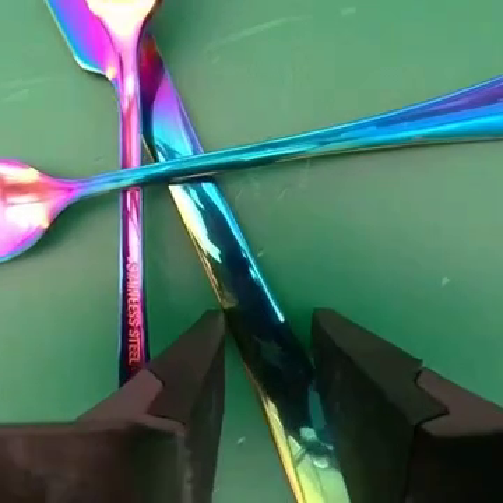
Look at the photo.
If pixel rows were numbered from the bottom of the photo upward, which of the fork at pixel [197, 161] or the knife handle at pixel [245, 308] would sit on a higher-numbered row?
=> The fork.
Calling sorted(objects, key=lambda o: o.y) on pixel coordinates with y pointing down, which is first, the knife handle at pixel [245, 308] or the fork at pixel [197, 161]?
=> The fork.
